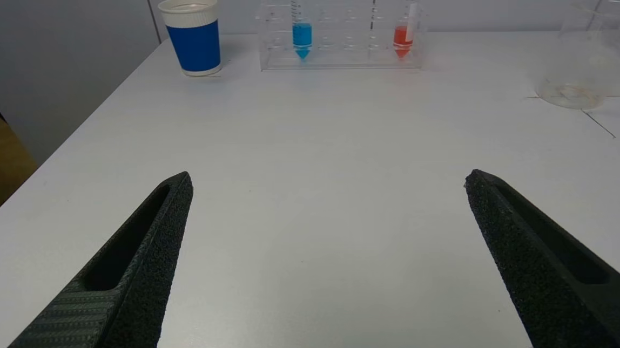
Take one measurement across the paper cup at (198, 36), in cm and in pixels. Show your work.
Physical span ~ 6.3 cm
Edges: (171, 38), (218, 36)
Span in the image = sqrt((218 - 171)**2 + (38 - 36)**2) = 47 px
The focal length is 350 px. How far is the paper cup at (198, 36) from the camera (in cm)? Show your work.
Distance = focal length * physical span / span in the image = 350 * 6.3 / 47 = 46.9 cm
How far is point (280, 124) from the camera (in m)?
0.40
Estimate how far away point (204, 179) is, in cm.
32.8
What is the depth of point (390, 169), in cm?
33.3
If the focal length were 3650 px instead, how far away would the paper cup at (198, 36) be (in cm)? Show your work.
Distance = focal length * physical span / span in the image = 3650 * 6.3 / 47 = 489.3 cm
